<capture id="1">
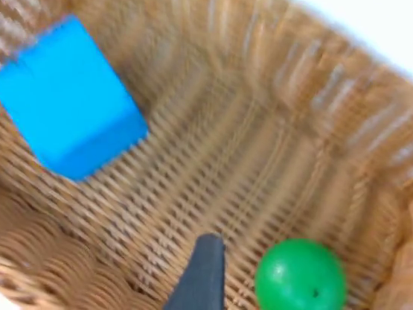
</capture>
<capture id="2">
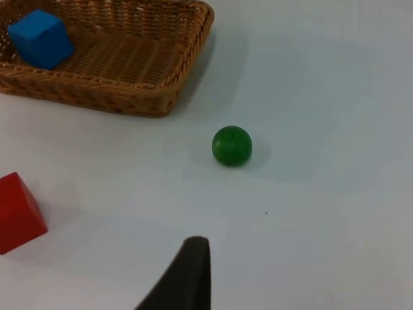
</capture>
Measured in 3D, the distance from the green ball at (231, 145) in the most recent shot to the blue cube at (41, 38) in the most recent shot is 28.4cm.
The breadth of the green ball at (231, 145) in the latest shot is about 4.2cm.
